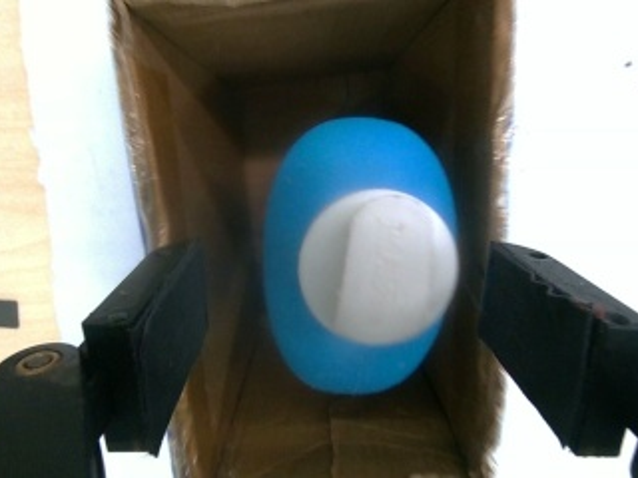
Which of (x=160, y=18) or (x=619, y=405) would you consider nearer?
(x=619, y=405)

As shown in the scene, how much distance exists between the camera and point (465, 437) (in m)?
0.141

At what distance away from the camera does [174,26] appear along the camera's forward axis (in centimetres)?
12.0

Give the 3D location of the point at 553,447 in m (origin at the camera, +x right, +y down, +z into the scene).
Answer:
(0.162, 0.145, 0.304)

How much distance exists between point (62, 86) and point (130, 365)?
10.92 inches

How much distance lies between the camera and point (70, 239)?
0.296m

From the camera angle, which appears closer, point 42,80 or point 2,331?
point 42,80

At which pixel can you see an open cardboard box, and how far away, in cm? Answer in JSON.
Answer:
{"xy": [178, 150], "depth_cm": 13.9}

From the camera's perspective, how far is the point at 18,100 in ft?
0.933

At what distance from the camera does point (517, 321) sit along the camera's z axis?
0.285ft

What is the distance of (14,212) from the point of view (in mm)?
300

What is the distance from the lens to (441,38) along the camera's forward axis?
0.149 metres

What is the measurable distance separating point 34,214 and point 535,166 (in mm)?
342

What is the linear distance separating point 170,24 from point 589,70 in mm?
256

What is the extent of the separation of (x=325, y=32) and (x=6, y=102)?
252 mm

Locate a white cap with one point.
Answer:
[377, 269]

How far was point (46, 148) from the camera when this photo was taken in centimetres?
28.1

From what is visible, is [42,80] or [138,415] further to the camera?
[42,80]

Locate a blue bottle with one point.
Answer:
[347,349]

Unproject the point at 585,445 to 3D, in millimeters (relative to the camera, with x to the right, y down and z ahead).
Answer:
(44, 34, 72)
